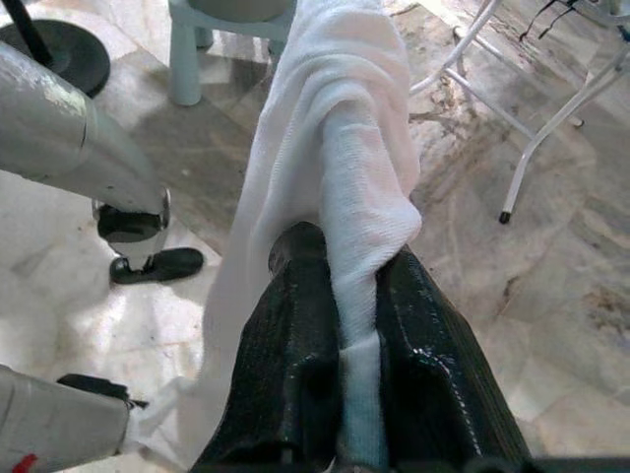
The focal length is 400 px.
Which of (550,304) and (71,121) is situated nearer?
(71,121)

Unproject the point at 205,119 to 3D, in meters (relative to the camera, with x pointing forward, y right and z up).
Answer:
(1.065, -0.288, 0.295)

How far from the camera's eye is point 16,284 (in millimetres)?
820

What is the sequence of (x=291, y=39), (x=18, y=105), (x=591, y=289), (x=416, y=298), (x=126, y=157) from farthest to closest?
(x=591, y=289), (x=126, y=157), (x=18, y=105), (x=291, y=39), (x=416, y=298)

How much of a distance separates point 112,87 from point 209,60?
273mm

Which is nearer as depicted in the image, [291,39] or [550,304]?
[291,39]

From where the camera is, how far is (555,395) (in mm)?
932

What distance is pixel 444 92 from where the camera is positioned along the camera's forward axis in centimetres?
128.6

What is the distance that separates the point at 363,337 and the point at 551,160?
1423 mm

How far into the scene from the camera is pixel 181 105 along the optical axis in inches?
42.04

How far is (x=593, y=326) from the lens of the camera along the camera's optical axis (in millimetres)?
1032

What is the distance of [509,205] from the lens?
1098mm

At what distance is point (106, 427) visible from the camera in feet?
1.456

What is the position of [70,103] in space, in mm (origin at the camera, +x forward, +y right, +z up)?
(348, -211, 110)

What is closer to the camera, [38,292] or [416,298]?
[416,298]

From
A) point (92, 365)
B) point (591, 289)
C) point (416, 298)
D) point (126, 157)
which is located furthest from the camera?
point (591, 289)

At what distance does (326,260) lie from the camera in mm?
70

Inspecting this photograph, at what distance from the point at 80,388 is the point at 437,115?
3.764ft

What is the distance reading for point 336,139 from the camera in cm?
7.8

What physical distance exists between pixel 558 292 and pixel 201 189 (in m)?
0.956

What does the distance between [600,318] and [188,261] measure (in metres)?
1.049

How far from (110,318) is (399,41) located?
86.9 centimetres

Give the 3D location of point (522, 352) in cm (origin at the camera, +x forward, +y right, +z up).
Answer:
(95.8, 49.8, -28.9)
